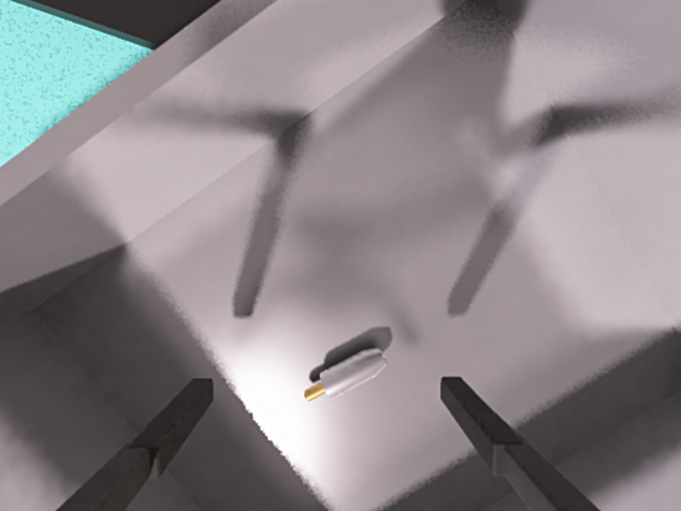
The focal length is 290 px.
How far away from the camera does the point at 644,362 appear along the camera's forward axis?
0.476ft

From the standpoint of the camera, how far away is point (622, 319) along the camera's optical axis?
0.466 ft

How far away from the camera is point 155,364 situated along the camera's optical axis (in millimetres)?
131

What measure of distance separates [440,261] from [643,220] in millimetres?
83

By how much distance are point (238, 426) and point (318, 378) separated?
46 mm

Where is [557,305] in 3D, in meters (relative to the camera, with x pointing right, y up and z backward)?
(0.102, -0.024, -0.139)

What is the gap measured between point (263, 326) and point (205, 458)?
7.4cm

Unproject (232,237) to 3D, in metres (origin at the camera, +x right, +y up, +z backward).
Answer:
(-0.050, 0.008, -0.127)

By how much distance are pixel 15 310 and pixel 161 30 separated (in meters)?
0.131

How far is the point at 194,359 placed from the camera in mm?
132

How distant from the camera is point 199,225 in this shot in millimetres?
126

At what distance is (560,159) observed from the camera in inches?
5.22

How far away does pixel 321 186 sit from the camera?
128 mm

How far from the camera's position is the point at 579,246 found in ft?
0.450
